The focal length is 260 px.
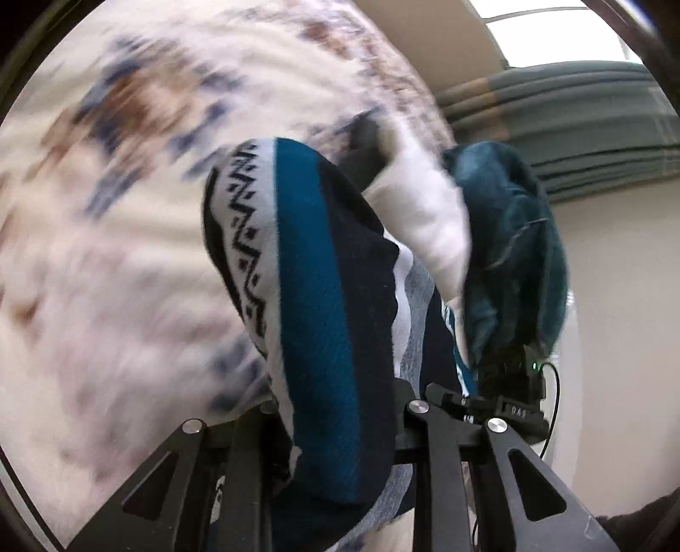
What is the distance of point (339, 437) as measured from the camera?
5.4cm

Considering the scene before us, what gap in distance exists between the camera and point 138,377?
4.74 inches

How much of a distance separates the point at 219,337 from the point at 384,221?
196mm

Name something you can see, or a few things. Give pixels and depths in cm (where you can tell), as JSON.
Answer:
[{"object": "dark teal cloth", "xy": [510, 254], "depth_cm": 58.9}, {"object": "cream floral blanket", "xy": [106, 212]}, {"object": "small knit garment", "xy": [322, 297]}]

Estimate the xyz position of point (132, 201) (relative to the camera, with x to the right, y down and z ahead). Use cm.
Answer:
(-14.4, -6.2, 12.9)

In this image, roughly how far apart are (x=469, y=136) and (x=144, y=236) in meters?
1.37

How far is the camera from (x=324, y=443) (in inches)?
2.14

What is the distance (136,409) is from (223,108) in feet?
0.85

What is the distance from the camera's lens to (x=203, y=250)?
0.17 meters

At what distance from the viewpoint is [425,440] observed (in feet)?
0.21

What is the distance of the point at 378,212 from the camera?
25.8 cm

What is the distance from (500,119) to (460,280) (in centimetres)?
111.6

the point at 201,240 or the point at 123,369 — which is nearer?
the point at 123,369

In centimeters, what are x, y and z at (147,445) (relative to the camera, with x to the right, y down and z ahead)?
(-12.6, 10.0, 11.1)

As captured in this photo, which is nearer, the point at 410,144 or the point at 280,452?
the point at 280,452

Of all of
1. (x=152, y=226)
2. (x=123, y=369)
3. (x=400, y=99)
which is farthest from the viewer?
(x=400, y=99)

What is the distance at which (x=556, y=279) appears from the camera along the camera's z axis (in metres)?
0.63

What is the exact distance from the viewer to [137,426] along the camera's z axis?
11.0 cm
